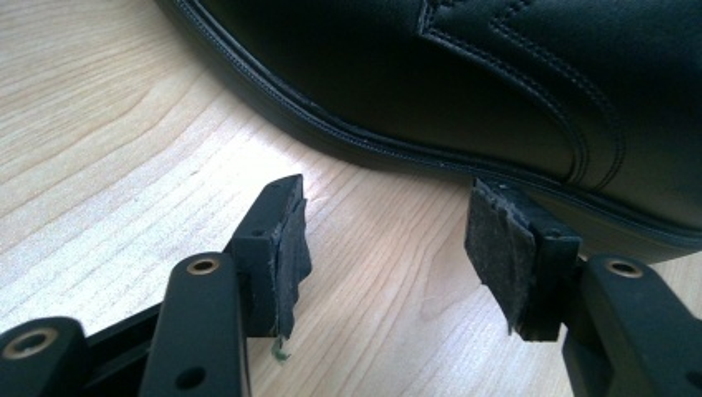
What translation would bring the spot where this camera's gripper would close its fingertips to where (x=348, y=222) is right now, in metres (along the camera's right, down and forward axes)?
(-0.011, 0.007, 0.024)

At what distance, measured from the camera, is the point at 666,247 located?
0.465ft

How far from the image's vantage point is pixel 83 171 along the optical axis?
0.375 feet

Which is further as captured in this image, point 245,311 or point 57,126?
point 57,126

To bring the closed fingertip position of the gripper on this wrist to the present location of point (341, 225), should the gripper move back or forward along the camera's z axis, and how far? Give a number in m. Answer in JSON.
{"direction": "forward", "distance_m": 0.023}

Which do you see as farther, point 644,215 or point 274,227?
point 644,215

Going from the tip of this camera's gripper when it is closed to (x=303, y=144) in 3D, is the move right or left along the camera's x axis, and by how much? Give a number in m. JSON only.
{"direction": "left", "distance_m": 0.028}

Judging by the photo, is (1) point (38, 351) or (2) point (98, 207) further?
(2) point (98, 207)

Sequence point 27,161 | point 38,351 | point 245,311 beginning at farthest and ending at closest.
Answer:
1. point 27,161
2. point 245,311
3. point 38,351

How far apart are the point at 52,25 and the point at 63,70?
0.064 ft

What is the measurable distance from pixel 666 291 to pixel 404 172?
0.320ft

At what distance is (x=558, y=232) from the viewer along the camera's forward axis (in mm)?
72

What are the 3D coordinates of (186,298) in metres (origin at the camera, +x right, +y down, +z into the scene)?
(-0.028, 0.017, 0.061)

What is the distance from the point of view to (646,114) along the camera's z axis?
0.104 m

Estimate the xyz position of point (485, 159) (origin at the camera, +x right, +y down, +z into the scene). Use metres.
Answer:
(0.046, -0.014, 0.124)

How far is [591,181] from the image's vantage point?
12.6cm

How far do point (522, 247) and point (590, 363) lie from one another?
0.078 feet

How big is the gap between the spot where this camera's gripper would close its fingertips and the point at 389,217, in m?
0.031

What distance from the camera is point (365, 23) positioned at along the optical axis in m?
0.106

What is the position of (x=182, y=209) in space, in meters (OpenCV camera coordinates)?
(-0.056, 0.003, 0.119)

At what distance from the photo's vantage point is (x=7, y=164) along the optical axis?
0.109 metres

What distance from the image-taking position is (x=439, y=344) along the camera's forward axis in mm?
129

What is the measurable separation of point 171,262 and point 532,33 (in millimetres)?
125

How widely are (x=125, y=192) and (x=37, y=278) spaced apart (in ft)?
0.107

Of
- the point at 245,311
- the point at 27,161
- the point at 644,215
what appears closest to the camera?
the point at 245,311

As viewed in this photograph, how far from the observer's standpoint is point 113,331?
63 millimetres
